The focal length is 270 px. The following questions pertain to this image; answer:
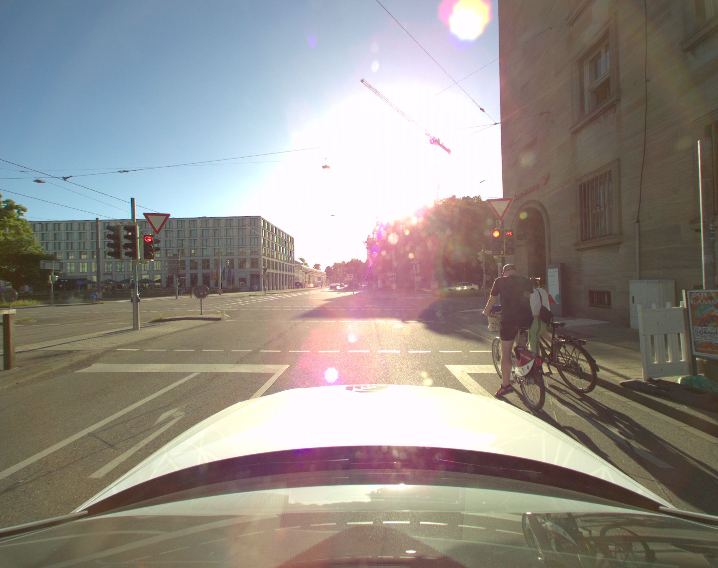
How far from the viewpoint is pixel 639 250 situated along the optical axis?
7322 mm

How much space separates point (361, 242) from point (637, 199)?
46140 millimetres

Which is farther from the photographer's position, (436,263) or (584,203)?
(436,263)

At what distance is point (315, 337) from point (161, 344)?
398 cm

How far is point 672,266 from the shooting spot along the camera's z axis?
655 cm

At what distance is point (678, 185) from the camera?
21.0 feet

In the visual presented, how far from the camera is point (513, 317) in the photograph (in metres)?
3.58

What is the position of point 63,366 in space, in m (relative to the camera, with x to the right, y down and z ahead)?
(-5.81, 1.60, 5.19)

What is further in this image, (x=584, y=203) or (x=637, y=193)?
(x=584, y=203)

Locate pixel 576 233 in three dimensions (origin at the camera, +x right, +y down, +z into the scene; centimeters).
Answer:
(745, -167, 941)

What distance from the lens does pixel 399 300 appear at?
73.4ft

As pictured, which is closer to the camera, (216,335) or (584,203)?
(216,335)

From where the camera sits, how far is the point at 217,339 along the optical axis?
777 centimetres

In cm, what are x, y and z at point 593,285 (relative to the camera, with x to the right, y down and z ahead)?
(754, 10, 883)

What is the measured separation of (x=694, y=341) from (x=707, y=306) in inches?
18.9

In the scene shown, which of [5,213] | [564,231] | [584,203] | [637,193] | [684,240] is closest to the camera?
[684,240]

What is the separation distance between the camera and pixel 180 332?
870 centimetres

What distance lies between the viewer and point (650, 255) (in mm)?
7050

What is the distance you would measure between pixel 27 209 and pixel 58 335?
55966 millimetres

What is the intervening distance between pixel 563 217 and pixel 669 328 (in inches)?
307

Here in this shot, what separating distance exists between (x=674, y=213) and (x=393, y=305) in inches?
538

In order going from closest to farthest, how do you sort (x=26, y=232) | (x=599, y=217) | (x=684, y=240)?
(x=684, y=240) < (x=599, y=217) < (x=26, y=232)

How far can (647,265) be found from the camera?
280 inches
